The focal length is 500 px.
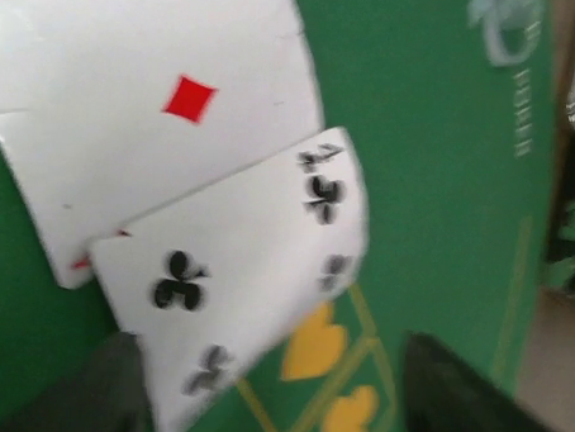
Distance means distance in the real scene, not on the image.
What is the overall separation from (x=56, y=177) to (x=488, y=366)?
0.862 feet

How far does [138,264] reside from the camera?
111mm

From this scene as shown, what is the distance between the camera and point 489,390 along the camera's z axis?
7.1 cm

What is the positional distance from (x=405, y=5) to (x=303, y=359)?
13.3 cm

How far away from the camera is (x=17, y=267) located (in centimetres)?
9.9

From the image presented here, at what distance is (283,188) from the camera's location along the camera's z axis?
0.458 ft

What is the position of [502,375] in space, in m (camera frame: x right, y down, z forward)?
(0.128, 0.095, 0.305)

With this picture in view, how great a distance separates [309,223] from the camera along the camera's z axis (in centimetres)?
14.7

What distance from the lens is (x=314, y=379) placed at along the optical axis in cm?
17.4

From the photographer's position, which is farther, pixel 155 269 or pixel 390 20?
pixel 390 20

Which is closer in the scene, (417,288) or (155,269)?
(155,269)

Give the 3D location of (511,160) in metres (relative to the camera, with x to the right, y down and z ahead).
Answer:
(0.121, -0.030, 0.270)

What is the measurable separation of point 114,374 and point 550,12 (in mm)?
315

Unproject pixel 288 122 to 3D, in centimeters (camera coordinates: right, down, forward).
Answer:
(0.0, -2.8, 14.5)

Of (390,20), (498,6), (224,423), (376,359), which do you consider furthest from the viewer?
(498,6)

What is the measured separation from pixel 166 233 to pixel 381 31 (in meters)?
0.110

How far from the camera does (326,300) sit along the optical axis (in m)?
0.171

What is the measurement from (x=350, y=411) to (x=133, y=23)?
0.514 ft

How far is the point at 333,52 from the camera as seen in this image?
15.7 centimetres

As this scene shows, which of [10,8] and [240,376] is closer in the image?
[10,8]

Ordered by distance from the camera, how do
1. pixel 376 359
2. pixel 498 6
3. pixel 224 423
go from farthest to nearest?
1. pixel 498 6
2. pixel 376 359
3. pixel 224 423

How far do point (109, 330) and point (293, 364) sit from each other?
6.9cm

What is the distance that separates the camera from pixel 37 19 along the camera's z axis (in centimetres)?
9.2
